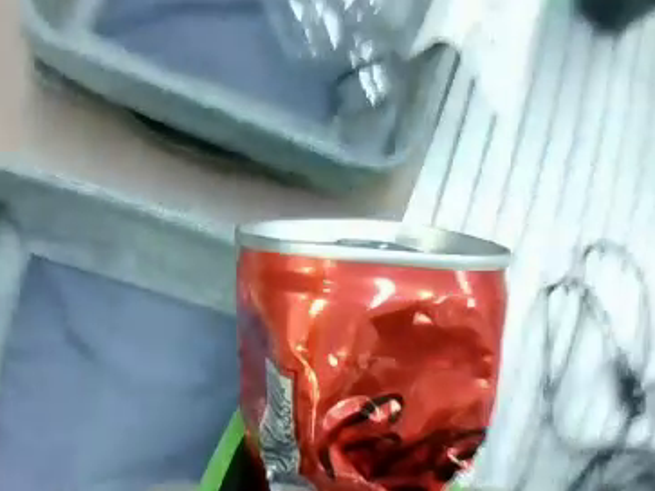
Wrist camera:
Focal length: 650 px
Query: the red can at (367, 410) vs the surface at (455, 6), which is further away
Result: The surface at (455, 6)
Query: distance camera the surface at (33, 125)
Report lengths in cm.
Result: 36.7 cm
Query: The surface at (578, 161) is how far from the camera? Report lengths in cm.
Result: 62.2 cm
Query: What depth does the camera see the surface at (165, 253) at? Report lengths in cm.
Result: 34.7 cm
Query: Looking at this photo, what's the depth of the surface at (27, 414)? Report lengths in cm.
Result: 34.4 cm
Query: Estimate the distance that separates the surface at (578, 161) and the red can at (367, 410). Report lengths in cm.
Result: 58.8 cm
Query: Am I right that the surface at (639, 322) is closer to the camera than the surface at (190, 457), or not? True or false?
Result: False
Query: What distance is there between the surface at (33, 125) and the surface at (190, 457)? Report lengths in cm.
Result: 22.2 cm
